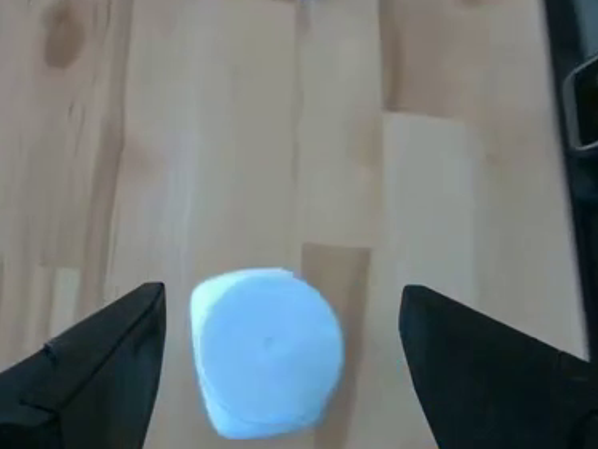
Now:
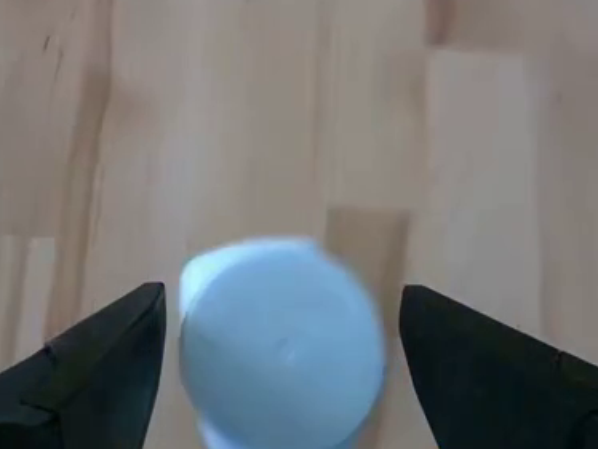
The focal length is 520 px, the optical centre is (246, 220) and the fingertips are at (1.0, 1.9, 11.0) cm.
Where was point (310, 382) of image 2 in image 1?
[286, 374]
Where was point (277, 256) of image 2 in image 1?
[269, 280]
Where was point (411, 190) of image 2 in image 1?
[370, 229]
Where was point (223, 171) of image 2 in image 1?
[217, 213]
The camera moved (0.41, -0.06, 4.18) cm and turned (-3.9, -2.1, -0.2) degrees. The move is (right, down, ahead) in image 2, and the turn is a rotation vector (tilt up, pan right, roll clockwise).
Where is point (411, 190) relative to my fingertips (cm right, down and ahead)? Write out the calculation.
In image 1: (370, 229)
Lens distortion: small
Without the rotation = (370, 229) rotated by (3.9, 2.1, 0.2) degrees = (391, 194)
Parallax in x = 391 - 411 = -20 px
Pixels from centre = 391 - 246 = 145 px
Depth = (focal length · move right - pixels from centre · move ahead) / parallax = (520 · 0.41 - 145 · 4.18) / (-20) = (213.2 - 606.1) / (-20) = -392.9 / (-20) = 19.6 cm
Right of the camera = (x - centre x) · depth / focal length = (411 - 246) · 19.6 / 520 = 6.2 cm
Down from the camera = (y - centre y) · depth / focal length = (190 - 220) · 19.6 / 520 = -1.1 cm
From the fingertips = (right, down, depth) - fingertips = (6.2, -1.1, 19.6) - (1.0, 1.9, 11.0) = (5.2, -3.0, 8.6) cm
Between the fingers? no
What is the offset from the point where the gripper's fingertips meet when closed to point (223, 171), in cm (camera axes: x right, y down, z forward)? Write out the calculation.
In image 1: (217, 213)
Lens distortion: small, but there's too little parallax to triangulate reliably
Estimated depth ≈ 19.3 cm
Right of the camera = (x - centre x) · depth / focal length = (223 - 246) · 19.3 / 520 = -0.9 cm
Down from the camera = (y - centre y) · depth / focal length = (171 - 220) · 19.3 / 520 = -1.8 cm
From the fingertips = (right, down, depth) - fingertips = (-0.9, -1.8, 19.3) - (1.0, 1.9, 11.0) = (-1.9, -3.7, 8.3) cm
Between the fingers? no
